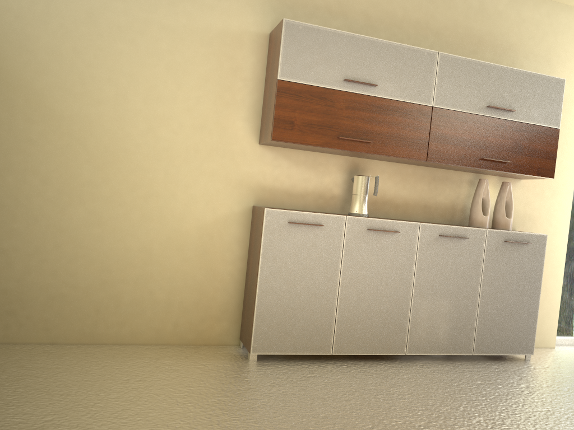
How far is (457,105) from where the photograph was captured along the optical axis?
11.8ft

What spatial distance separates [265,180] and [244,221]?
340 millimetres

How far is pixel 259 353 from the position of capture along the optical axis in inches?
129

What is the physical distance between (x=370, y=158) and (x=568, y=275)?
2.38m

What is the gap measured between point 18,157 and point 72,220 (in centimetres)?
50

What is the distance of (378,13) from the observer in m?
3.75

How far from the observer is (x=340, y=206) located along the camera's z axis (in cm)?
375

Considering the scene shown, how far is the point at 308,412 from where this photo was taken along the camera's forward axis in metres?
2.57

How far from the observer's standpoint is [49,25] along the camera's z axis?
3.10m

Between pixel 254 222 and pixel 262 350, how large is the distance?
864 mm

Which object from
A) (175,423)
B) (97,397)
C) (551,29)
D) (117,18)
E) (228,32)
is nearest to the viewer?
(175,423)

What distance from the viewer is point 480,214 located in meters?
3.86

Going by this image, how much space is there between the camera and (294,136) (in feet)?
10.7

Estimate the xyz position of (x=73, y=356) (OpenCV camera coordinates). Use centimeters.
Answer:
(-130, 87, 303)

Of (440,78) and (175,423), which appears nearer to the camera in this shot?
(175,423)

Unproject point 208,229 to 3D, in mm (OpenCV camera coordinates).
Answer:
(-546, 100, 3470)

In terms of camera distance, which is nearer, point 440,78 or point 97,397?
point 97,397

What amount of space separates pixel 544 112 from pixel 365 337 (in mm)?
2222

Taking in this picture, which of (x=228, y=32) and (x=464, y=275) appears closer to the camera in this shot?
(x=228, y=32)

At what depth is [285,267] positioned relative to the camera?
3292 millimetres

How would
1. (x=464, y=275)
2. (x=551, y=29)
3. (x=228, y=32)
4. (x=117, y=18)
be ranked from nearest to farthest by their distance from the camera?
(x=117, y=18) → (x=228, y=32) → (x=464, y=275) → (x=551, y=29)

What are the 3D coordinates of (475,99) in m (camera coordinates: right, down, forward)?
(1.38, -0.85, 3.65)

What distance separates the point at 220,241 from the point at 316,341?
96 centimetres
